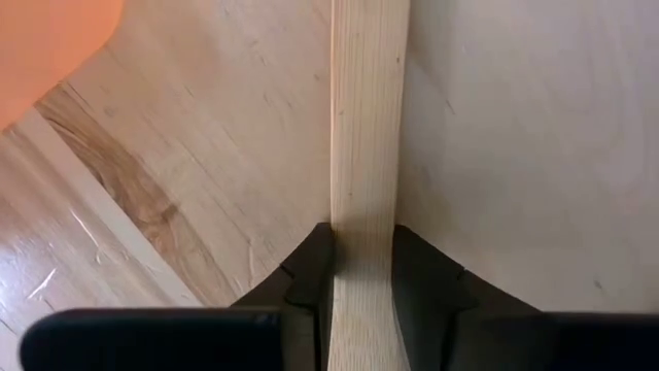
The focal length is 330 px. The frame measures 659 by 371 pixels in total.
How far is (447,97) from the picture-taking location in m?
0.081

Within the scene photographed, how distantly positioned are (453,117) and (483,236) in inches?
1.32

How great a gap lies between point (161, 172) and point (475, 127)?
80 mm

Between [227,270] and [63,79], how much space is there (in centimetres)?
6.2

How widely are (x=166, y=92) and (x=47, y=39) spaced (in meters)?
0.029

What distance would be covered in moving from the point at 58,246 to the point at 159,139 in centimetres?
4.4

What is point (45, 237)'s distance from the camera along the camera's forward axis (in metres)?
0.090

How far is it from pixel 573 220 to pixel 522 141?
1.09 inches

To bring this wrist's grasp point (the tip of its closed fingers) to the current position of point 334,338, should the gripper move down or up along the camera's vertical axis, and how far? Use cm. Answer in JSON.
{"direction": "down", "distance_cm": 2.5}

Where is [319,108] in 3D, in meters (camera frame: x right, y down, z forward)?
(-0.003, -0.019, 0.081)

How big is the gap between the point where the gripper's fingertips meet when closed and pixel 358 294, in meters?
0.019

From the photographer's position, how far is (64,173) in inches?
3.32

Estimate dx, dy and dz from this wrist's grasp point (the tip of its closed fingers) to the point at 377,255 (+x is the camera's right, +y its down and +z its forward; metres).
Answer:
(0.002, -0.001, -0.019)

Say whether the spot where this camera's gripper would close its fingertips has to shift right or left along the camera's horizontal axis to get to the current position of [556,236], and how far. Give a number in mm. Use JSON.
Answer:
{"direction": "right", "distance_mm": 52}

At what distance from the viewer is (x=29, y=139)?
0.082 metres

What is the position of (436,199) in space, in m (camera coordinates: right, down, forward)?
(0.027, 0.003, 0.086)

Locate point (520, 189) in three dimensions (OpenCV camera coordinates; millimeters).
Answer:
(50, 0, 88)

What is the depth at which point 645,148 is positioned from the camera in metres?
0.085

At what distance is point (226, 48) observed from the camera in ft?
0.253

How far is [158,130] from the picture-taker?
81mm

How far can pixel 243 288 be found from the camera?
9.7cm

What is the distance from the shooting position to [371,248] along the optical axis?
9.1 cm
